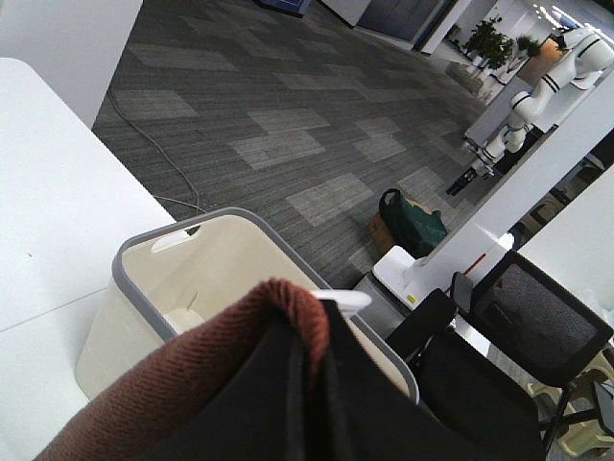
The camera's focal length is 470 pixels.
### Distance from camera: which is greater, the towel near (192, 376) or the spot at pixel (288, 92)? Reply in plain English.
The spot at pixel (288, 92) is the more distant one.

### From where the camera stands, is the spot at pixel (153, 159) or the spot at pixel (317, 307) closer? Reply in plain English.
It looks like the spot at pixel (317, 307) is nearer.

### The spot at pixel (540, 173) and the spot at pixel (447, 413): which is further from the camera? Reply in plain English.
The more distant is the spot at pixel (540, 173).

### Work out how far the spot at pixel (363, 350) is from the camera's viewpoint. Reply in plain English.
The spot at pixel (363, 350) sits about 0.3 ft away.

